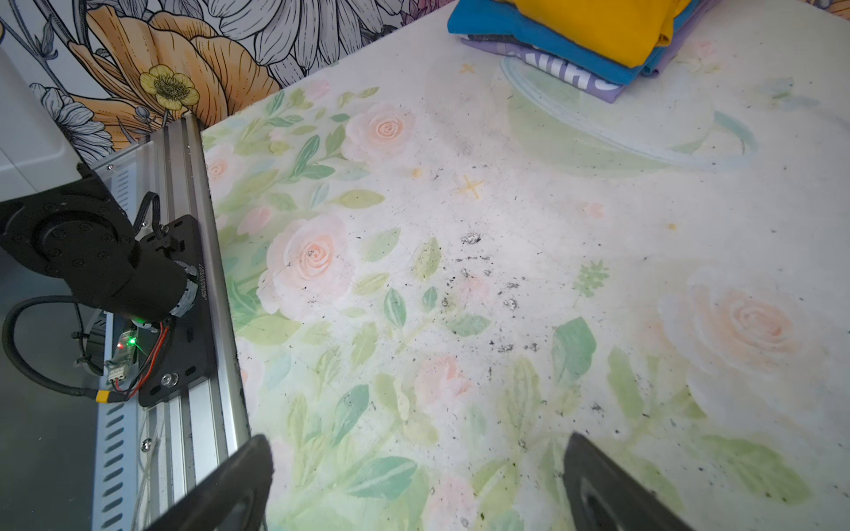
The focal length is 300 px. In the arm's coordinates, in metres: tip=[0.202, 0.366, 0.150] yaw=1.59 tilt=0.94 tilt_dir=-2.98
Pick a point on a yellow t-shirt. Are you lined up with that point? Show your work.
Yellow t-shirt: pixel (618, 28)
Going straight down, the gripper lands at: (451, 441)
Offset right in the picture ≈ 0.179 m
Offset up in the picture ≈ 0.320 m
Picture right, in the arm's axes = (cos(yaw), sin(yaw)) = (cos(1.59), sin(1.59)) = (-0.019, 1.000)
Picture up, in the arm's axes = (-sin(yaw), cos(yaw)) = (-1.000, -0.019)
Move = offset right * picture right + offset up * picture up = 0.179 * (-0.019, 1.000) + 0.320 * (-1.000, -0.019) = (-0.323, 0.173) m
New position = tip + move = (0.202, 0.366) + (-0.323, 0.173) = (-0.121, 0.539) m
Distance to move = sqrt((-0.323)^2 + 0.173^2) = 0.366 m
Lined up (within 0.02 m)? 0.366 >= 0.02, so no
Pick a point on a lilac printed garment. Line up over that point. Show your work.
Lilac printed garment: pixel (553, 65)
Going straight down, the gripper lands at: (451, 441)
Offset right in the picture ≈ 0.141 m
Offset up in the picture ≈ 0.360 m
Picture right, in the arm's axes = (cos(yaw), sin(yaw)) = (cos(1.59), sin(1.59)) = (-0.019, 1.000)
Picture up, in the arm's axes = (-sin(yaw), cos(yaw)) = (-1.000, -0.019)
Move = offset right * picture right + offset up * picture up = 0.141 * (-0.019, 1.000) + 0.360 * (-1.000, -0.019) = (-0.363, 0.134) m
New position = tip + move = (0.202, 0.366) + (-0.363, 0.134) = (-0.161, 0.500) m
Distance to move = sqrt((-0.363)^2 + 0.134^2) = 0.387 m
Lined up before moving (within 0.02 m)? 0.387 >= 0.02, so no
